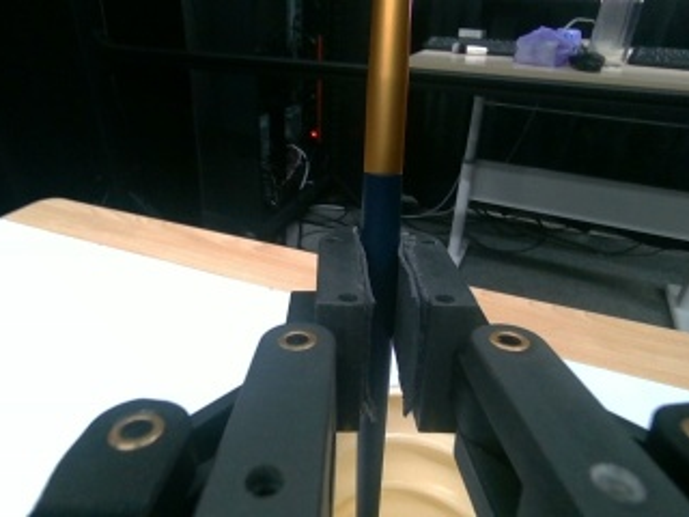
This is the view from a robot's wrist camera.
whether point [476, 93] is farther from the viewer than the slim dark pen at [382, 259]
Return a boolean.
true

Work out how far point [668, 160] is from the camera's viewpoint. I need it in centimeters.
about 139.3 cm

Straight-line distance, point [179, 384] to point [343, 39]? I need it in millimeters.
about 1706 mm

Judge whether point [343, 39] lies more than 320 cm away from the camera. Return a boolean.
false

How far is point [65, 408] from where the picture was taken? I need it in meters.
about 0.294 m

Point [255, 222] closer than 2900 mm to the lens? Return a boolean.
true

